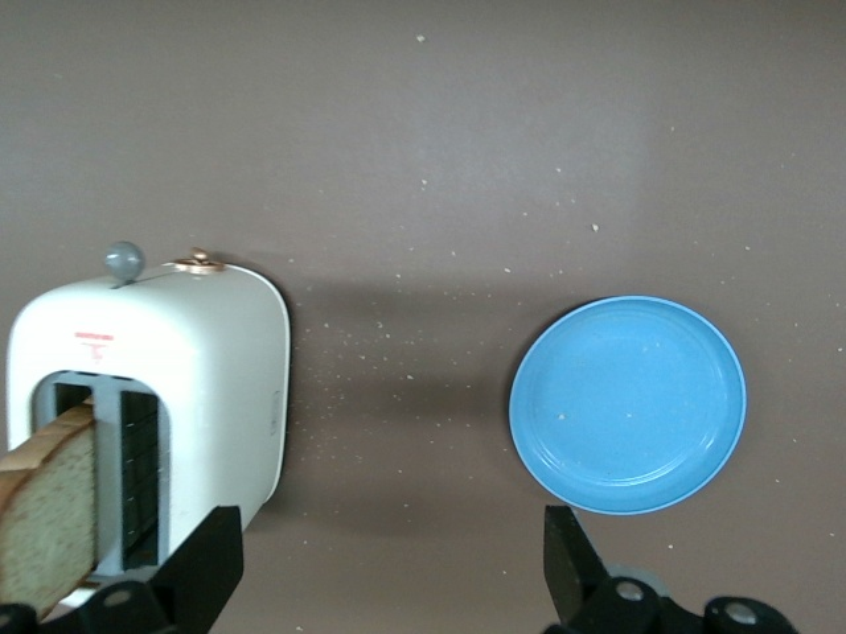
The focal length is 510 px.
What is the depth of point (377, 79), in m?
0.417
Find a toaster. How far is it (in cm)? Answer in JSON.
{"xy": [177, 346], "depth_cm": 30.3}
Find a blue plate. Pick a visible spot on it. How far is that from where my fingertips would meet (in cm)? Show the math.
Where the fingertips would meet: pixel (395, 516), depth: about 16.4 cm
Blue plate: pixel (629, 390), depth: about 45.0 cm
Ahead = object depth - fingertip depth = 45.0 - 16.4 = 28.6 cm
Right of the fingertips: about 18.8 cm
Down from the fingertips: about -0.3 cm
Distance = sqrt(ahead^2 + right^2 + down^2) = sqrt(28.6^2 + 18.8^2 + (-0.3)^2) = 34.2 cm
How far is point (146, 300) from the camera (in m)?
0.305
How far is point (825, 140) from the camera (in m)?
0.409
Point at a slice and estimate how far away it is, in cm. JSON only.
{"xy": [48, 525], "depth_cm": 28.9}
